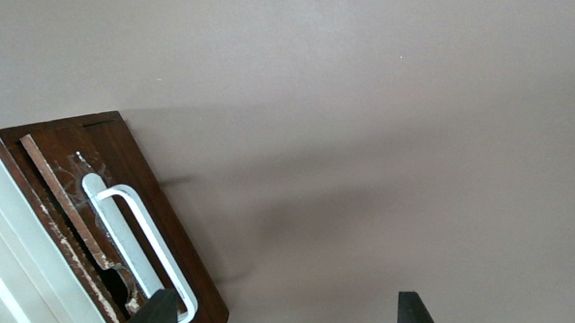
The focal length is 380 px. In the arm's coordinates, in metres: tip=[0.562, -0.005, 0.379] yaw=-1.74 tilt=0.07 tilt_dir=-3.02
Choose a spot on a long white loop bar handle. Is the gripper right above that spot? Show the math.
Long white loop bar handle: pixel (95, 189)
Spot straight below the gripper: (296, 131)
Error right in the picture ≈ -0.217 m
Error up in the picture ≈ -0.037 m
Picture right, in the arm's axes = (cos(yaw), sin(yaw)) = (cos(-1.74), sin(-1.74)) = (-0.168, -0.986)
Picture up, in the arm's axes = (-sin(yaw), cos(yaw)) = (0.986, -0.168)
Move = error right · picture right + error up · picture up = -0.217 · (-0.168, -0.986) + (-0.037) · (0.986, -0.168) = (0.000, 0.220) m
New position = tip + move = (0.562, -0.005) + (0.000, 0.220) = (0.562, 0.215) m
Distance to move = √(0.000² + 0.220²) = 0.220 m
Lined up (within 0.02 m)? 0.220 ≥ 0.02, so no
